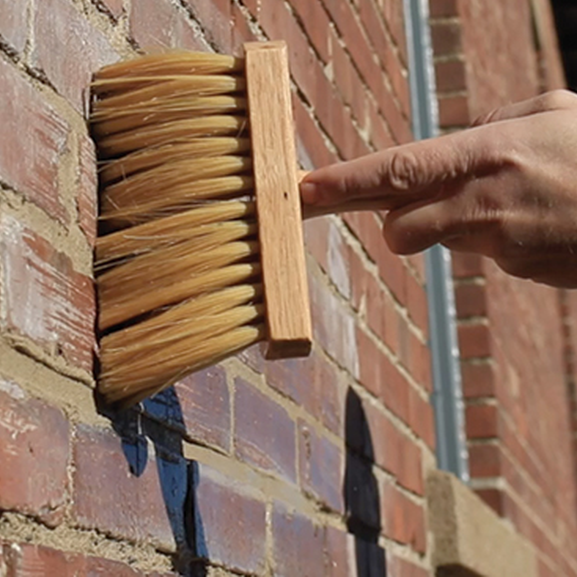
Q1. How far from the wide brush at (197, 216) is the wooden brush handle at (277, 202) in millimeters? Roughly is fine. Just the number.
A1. 35

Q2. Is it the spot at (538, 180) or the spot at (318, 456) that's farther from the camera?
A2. spot at (318, 456)

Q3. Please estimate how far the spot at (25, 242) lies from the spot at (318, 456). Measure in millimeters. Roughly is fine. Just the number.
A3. 368

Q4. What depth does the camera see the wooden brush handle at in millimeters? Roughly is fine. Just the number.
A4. 874

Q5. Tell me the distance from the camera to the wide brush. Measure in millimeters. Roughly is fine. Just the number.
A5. 866

